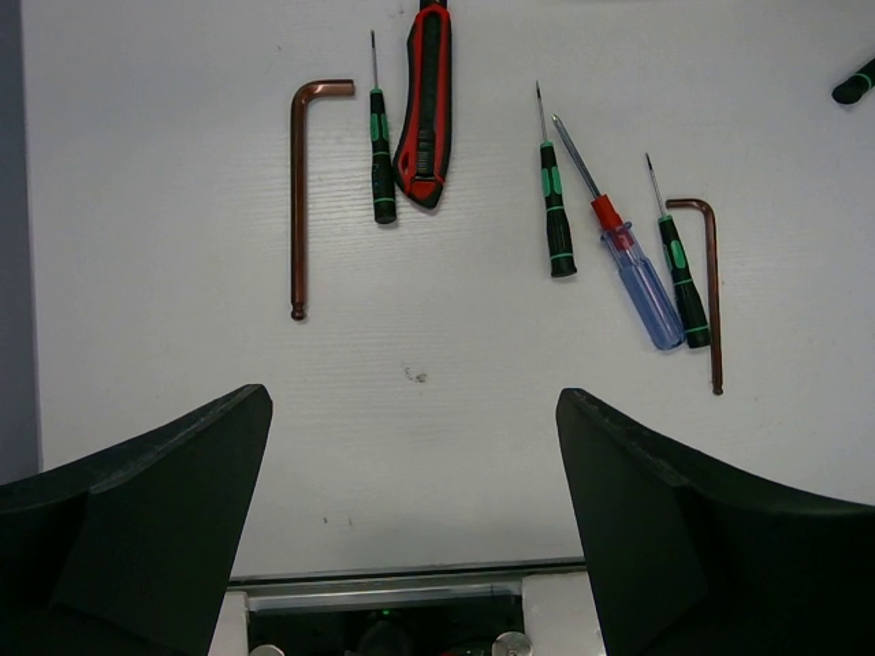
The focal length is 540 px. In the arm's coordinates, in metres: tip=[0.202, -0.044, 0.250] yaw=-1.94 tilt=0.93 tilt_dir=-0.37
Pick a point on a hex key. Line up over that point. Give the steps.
Hex key: at (297, 192)
Spot straight below the gripper: (422, 375)
Error right in the picture ~ -0.093 m
Error up in the picture ~ 0.133 m
Picture right, in the arm's axes = (cos(yaw), sin(yaw)) = (cos(-1.94), sin(-1.94)) = (-0.361, -0.933)
Picture up, in the arm's axes = (-sin(yaw), cos(yaw)) = (0.933, -0.361)
Move = error right * picture right + error up * picture up = -0.093 * (-0.361, -0.933) + 0.133 * (0.933, -0.361) = (0.158, 0.039) m
Target = tip + move = (0.202, -0.044) + (0.158, 0.039) = (0.360, -0.005) m
Distance to move = sqrt(0.158**2 + 0.039**2) = 0.163 m
Lined up before the move (within 0.02 m)? 0.163 >= 0.02, so no
